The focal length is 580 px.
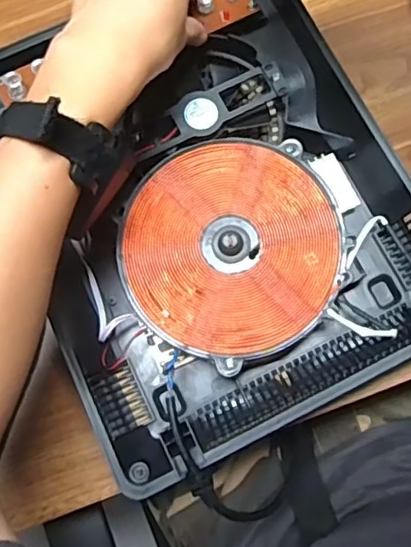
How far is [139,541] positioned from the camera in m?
0.684

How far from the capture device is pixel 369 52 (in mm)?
483

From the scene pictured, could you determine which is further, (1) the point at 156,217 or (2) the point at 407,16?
(2) the point at 407,16

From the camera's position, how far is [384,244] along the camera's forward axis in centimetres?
42.9

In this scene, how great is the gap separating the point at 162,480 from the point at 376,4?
16.74 inches

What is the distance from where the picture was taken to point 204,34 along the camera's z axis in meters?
0.434

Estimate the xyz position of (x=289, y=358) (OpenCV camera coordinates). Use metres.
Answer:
(0.062, 0.062, 0.425)

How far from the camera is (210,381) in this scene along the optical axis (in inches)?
16.78

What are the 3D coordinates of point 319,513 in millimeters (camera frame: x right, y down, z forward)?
(99, 207, 503)

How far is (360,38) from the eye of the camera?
484 millimetres

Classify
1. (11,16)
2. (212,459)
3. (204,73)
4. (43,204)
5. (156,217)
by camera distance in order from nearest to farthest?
(43,204) → (212,459) → (156,217) → (204,73) → (11,16)

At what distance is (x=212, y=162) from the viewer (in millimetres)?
418

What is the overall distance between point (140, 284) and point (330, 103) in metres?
0.208

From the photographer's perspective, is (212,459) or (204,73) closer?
(212,459)

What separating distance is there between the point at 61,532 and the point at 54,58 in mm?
394

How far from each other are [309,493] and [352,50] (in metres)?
0.389

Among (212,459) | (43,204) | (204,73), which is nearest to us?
(43,204)

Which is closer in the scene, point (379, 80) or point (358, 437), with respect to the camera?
point (379, 80)

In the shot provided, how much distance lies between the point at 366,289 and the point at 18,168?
263 millimetres

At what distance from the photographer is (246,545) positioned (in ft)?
1.746

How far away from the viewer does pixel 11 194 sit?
0.951ft

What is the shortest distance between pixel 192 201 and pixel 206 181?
0.73 inches

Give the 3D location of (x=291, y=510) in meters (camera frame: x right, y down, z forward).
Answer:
(0.077, 0.211, 0.521)
